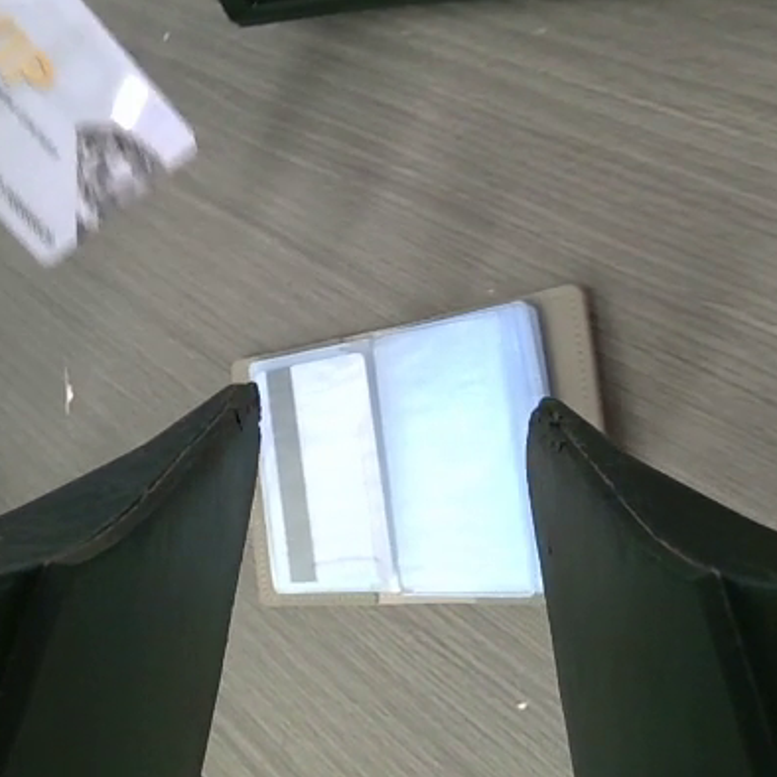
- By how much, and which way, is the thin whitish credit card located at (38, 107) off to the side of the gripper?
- 9.2 cm left
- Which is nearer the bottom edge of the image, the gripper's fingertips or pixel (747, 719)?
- pixel (747, 719)
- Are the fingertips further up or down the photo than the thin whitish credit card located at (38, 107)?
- down
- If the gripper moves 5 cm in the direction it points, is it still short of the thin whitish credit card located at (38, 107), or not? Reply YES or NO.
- YES
